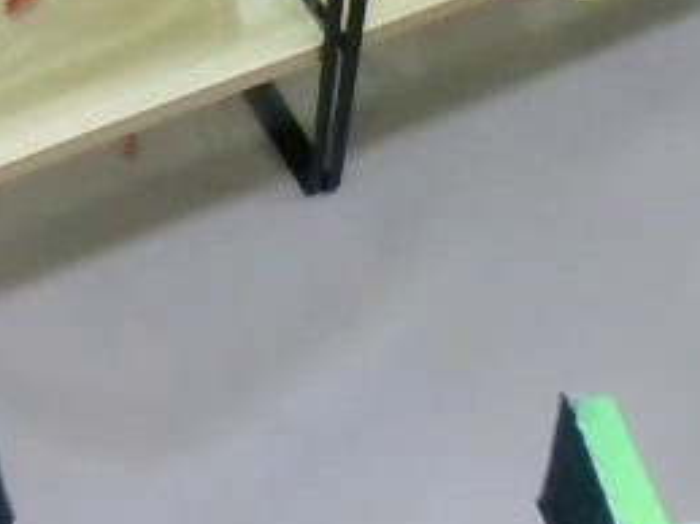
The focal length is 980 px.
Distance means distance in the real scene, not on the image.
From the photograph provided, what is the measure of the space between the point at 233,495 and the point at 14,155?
0.784 feet

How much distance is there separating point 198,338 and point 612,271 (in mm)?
285

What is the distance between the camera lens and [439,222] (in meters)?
0.669

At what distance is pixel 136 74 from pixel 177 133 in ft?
0.576

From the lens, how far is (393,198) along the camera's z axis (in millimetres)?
674

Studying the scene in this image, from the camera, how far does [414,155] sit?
692mm

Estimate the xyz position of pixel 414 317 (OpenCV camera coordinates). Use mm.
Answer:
(42, 36, 636)

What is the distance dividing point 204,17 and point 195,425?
245 mm

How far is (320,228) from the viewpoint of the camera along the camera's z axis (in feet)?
2.159

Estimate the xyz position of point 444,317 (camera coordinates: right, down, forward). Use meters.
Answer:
(0.062, 0.036, 0.638)

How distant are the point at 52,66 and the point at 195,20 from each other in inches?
3.30

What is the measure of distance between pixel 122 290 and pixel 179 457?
0.388 feet

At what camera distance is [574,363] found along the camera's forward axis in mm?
632

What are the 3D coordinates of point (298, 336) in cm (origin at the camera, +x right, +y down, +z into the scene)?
(-3.2, 4.7, 62.3)

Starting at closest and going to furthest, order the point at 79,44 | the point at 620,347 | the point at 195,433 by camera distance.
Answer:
the point at 79,44
the point at 195,433
the point at 620,347

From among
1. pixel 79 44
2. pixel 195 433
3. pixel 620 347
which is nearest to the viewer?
pixel 79 44

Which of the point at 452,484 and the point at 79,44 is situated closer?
the point at 79,44

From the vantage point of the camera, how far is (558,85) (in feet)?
2.403

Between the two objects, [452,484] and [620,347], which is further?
[620,347]

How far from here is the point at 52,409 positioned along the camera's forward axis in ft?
1.914

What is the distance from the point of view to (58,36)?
51.4 cm

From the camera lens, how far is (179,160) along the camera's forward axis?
67.0cm

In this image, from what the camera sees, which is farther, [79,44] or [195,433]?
[195,433]
